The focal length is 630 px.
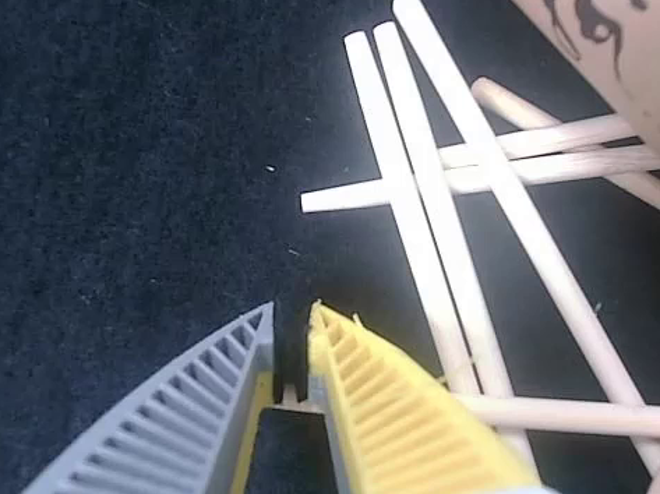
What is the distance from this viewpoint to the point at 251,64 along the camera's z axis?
0.144 m

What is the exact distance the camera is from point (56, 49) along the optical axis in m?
0.148

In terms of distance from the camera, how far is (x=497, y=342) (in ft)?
0.453

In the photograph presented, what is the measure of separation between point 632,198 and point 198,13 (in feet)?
0.351

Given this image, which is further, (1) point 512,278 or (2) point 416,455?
(1) point 512,278

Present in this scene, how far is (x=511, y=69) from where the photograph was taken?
0.464ft

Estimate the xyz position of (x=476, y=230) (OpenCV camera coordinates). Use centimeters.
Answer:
(3.3, -0.4, 14.0)

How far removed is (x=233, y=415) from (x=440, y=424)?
0.104ft

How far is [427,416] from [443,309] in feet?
0.138

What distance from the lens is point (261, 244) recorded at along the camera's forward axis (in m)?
0.142

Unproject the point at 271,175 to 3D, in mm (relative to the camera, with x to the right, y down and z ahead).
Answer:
(-13, -16, 143)

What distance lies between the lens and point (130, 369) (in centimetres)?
14.2

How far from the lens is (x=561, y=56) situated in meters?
0.143

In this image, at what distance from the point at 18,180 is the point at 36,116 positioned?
0.015 meters

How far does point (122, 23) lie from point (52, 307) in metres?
0.067

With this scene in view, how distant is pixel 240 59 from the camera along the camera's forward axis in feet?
0.474

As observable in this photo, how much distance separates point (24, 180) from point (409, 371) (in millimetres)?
99

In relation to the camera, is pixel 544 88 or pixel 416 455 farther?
pixel 544 88

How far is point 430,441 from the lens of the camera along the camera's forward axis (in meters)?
0.091

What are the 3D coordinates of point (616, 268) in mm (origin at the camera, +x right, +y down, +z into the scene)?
(63, 5, 139)
